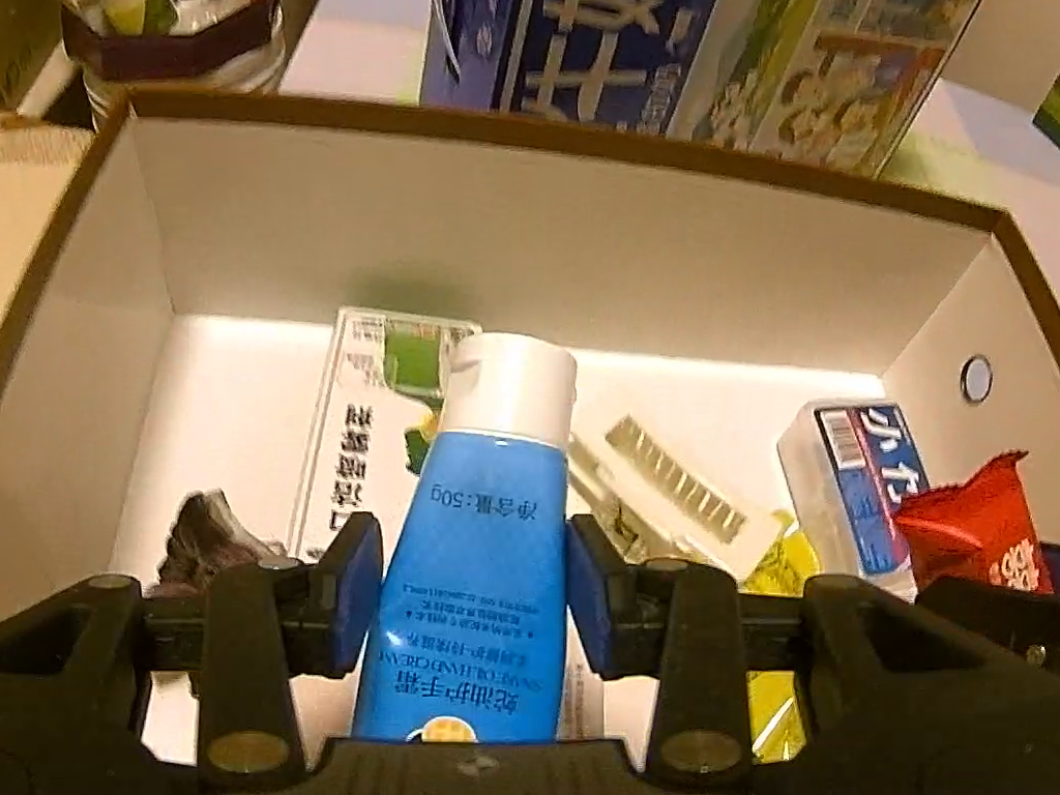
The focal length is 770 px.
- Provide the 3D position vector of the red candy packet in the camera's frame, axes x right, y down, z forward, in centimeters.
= (12.1, 4.6, 15.5)
